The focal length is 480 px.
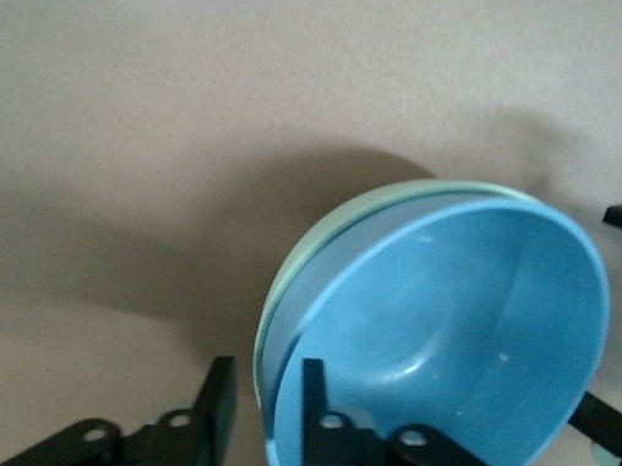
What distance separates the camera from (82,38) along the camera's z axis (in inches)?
6.64

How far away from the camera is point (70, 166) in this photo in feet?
0.60

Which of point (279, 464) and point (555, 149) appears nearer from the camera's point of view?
point (279, 464)

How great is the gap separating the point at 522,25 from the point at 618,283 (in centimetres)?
14.2

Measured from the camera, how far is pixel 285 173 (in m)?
0.20

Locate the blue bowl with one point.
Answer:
(453,341)

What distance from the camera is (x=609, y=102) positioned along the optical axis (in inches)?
8.30

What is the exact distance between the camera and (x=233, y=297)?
21.4 centimetres

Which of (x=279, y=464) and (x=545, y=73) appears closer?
(x=279, y=464)

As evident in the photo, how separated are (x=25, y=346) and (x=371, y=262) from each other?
0.16 meters

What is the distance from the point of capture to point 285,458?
0.15m

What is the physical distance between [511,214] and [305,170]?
8.2 cm

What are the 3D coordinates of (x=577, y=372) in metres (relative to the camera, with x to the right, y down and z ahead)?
(0.103, 0.054, 0.186)

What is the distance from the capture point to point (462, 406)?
0.21 metres

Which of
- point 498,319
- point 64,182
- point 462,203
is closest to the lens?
point 462,203

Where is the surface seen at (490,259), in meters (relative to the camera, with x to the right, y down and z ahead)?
(0.074, 0.011, 0.199)

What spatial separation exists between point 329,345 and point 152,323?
0.08 m

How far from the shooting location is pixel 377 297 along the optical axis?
0.710ft
